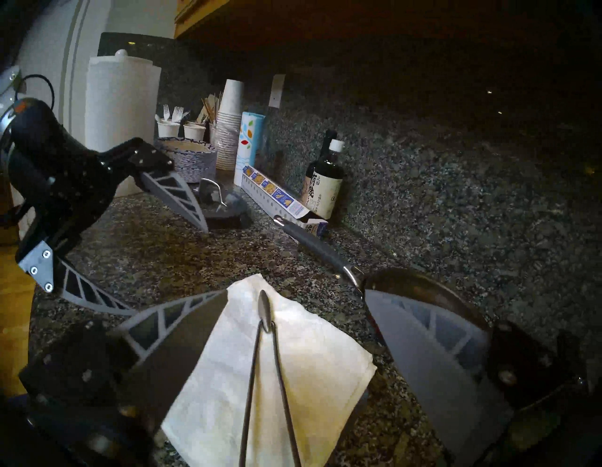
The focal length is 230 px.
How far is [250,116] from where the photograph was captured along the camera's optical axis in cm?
60.9

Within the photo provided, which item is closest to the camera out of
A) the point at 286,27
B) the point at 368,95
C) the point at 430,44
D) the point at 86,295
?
the point at 86,295

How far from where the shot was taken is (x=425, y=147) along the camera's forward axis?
0.423m

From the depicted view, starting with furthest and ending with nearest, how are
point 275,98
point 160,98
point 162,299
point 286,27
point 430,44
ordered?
1. point 160,98
2. point 275,98
3. point 286,27
4. point 430,44
5. point 162,299

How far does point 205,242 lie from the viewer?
403 mm

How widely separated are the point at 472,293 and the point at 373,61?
21.08 inches

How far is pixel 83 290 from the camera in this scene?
12.9 centimetres

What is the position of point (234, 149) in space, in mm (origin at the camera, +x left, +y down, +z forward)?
(217, -286, 775)

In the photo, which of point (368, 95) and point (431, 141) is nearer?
point (431, 141)

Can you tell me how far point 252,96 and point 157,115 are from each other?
417 millimetres

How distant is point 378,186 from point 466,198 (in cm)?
18.8

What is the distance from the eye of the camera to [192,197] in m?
0.189

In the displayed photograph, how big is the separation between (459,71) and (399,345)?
49.2 centimetres

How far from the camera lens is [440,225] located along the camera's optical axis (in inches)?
16.61

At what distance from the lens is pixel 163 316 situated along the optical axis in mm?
75

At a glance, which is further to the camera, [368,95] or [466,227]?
[368,95]

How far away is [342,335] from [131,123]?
546 millimetres

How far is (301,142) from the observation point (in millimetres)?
701

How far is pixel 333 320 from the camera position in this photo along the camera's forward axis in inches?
12.39

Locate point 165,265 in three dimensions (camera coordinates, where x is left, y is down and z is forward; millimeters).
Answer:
(196, 51, 327)

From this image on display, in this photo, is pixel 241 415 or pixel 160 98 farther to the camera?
pixel 160 98

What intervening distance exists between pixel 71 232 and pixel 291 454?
0.228 m

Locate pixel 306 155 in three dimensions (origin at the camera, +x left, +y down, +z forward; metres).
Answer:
(-0.030, -0.231, 0.689)
